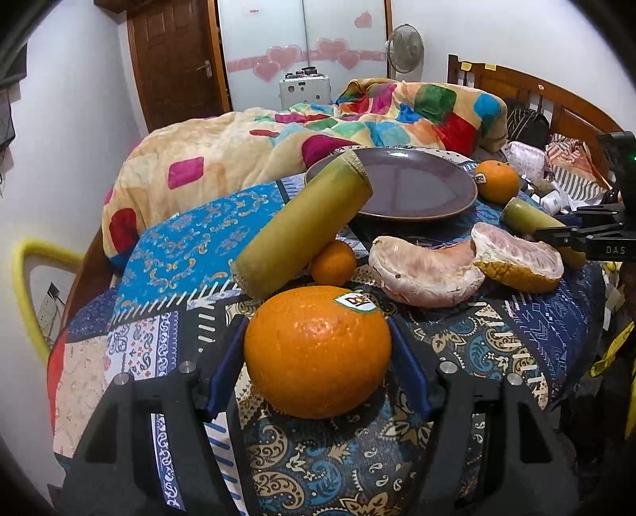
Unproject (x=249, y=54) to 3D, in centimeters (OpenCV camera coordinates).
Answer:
(-54.3, -158.7, 137.6)

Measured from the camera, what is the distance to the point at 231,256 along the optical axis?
20.7cm

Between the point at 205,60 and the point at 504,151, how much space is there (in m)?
2.571

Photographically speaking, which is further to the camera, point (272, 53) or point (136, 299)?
point (272, 53)

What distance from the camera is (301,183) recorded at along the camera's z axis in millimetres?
292

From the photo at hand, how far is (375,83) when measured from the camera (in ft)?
2.969

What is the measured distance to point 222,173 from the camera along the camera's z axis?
0.457 meters

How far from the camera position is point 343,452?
8.8cm

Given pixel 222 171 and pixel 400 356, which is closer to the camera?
pixel 400 356

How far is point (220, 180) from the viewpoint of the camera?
0.451m

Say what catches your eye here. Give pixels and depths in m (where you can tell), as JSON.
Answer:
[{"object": "small mandarin", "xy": [332, 262], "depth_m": 0.156}, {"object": "bright patchwork blanket", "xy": [278, 135]}, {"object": "large stickered orange", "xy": [318, 348], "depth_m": 0.079}]

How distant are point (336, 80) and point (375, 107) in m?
1.258

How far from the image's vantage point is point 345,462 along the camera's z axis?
83 millimetres

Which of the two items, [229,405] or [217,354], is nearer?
[217,354]

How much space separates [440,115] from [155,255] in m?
0.806

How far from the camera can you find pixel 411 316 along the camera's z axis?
0.472 ft

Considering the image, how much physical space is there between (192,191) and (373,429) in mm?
503

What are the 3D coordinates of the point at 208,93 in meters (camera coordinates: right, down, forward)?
(-1.109, -1.645, 1.876)
